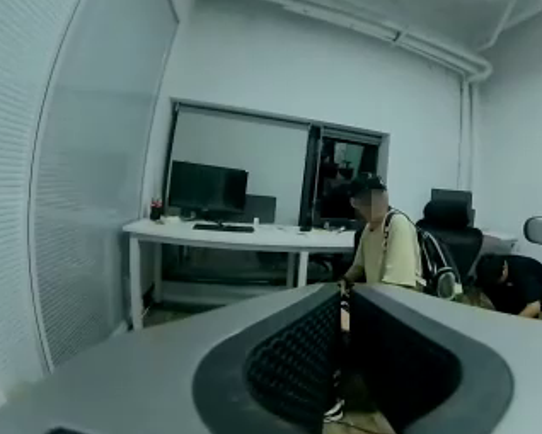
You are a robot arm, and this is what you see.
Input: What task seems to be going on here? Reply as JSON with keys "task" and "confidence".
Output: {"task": "unclear, gripper is open with nothing held, facing an office with people in it", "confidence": "low"}
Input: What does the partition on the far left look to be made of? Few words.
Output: Looks like frosted or patterned glass
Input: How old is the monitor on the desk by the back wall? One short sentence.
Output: I can't tell the monitor's age from a photo.
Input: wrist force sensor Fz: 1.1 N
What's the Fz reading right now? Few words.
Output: 1.1 N
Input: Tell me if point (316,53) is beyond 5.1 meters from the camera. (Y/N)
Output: N
